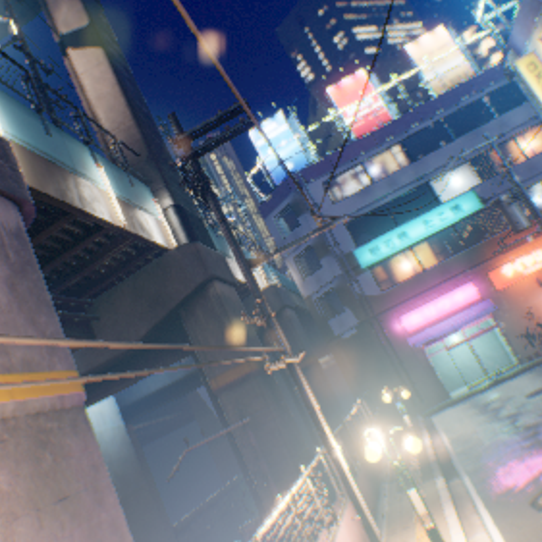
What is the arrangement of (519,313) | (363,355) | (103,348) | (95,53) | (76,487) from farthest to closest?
(363,355) > (519,313) > (95,53) > (103,348) > (76,487)

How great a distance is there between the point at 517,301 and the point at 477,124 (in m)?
10.8

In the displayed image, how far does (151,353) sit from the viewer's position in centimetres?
2106

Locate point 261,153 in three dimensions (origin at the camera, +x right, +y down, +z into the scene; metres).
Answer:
(-0.75, -8.14, 41.22)

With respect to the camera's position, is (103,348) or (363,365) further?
(363,365)

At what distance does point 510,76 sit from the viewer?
87.5ft

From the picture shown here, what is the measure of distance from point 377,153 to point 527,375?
15069 millimetres

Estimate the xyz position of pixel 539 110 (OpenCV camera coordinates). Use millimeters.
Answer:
(11090, -6821, 26090)

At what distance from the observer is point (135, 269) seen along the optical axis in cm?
2093

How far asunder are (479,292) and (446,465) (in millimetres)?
18211

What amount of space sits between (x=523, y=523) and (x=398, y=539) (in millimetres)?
2879

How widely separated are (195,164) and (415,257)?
1026 inches

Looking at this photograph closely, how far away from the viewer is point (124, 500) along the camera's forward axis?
28134mm

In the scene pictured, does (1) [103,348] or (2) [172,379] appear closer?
(1) [103,348]

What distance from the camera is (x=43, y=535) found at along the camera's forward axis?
667 cm

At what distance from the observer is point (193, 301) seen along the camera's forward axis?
20.0 m

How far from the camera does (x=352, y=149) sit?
126ft

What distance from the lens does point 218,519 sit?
142ft

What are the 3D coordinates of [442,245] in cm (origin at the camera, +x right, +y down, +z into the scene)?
(999, -171, 3730)

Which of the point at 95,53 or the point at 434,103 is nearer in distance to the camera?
the point at 95,53

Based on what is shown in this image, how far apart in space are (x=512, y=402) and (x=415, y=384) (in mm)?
10364

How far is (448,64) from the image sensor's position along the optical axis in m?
39.6

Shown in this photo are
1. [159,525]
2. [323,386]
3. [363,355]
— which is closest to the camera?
[159,525]
